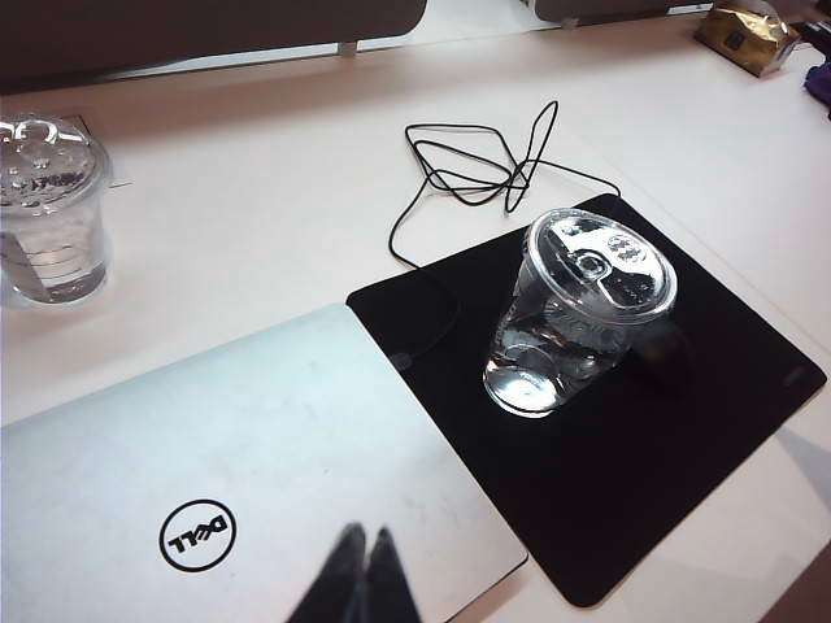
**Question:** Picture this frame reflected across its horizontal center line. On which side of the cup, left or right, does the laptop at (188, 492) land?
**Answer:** Left.

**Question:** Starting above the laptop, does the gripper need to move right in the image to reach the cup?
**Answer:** Yes.

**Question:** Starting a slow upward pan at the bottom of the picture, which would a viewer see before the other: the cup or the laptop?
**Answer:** The laptop.

